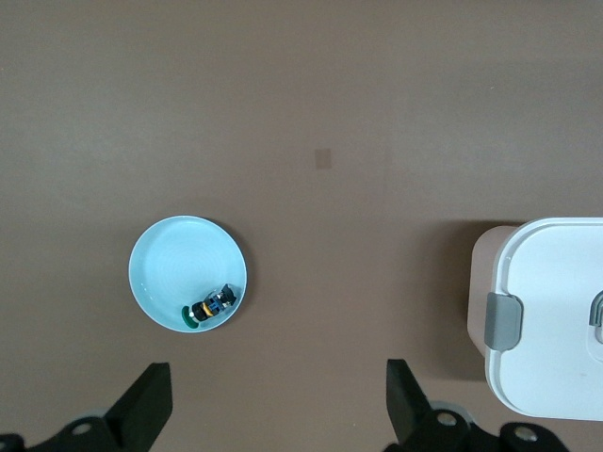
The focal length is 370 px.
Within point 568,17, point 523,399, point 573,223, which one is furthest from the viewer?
point 568,17

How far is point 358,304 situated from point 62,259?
1.584 feet

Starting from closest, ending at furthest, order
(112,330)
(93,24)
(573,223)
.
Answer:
1. (573,223)
2. (93,24)
3. (112,330)

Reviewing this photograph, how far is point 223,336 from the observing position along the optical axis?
59.1 centimetres

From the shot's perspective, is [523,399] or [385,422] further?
[385,422]

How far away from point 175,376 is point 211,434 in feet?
0.388

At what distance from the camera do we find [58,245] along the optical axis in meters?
0.586

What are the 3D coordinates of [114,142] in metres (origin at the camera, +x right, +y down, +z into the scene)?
(-0.294, -0.135, 0.560)

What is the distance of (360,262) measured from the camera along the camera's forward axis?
565 mm

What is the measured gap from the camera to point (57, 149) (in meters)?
0.566

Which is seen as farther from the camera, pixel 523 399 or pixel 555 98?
pixel 555 98

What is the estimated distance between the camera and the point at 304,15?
20.62 inches

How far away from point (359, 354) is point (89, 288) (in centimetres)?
45.2

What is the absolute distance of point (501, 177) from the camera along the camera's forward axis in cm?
53.8

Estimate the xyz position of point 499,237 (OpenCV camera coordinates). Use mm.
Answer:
(238, 9, 443)

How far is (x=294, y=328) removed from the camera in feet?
1.913

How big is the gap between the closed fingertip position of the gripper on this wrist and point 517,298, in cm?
34.7

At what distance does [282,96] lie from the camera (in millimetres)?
540

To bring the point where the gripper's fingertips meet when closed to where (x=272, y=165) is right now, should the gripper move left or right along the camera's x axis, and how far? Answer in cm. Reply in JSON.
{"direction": "left", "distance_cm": 3.8}

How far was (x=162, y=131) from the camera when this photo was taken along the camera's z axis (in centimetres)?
55.5

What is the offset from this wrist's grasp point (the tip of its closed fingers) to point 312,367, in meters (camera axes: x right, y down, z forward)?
(0.023, 0.161, 0.425)

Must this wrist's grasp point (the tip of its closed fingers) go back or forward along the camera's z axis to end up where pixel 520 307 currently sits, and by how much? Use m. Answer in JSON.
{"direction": "forward", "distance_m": 0.240}

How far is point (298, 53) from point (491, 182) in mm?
343

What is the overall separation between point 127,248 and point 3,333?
26.8 centimetres

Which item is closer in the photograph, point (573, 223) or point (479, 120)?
point (573, 223)

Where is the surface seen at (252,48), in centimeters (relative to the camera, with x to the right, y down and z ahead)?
(-7.6, -26.7, 53.3)

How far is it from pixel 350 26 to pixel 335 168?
0.665 feet
